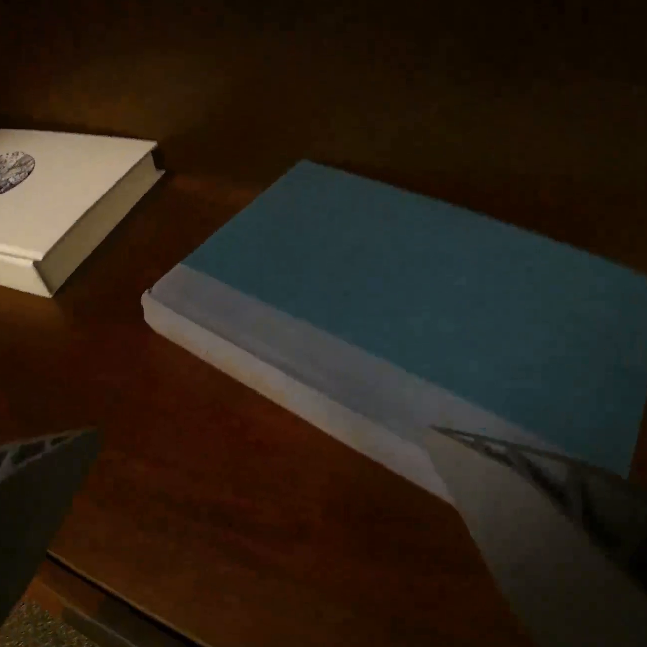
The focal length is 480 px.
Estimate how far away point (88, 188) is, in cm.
35.2
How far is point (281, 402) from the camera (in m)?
0.24
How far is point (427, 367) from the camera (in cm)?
21.5
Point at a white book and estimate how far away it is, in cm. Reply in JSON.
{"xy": [4, 207], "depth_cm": 34.6}
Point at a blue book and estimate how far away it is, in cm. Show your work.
Location: (388, 313)
Edges: (185, 259), (640, 417)
Size in the image = sqrt((640 - 185)^2 + (417 - 259)^2) = 482 px
Actual size ≈ 24.1 cm
Distance from the camera = focal length * actual size / size in the image = 480 * 24.1 / 482 = 24.0 cm
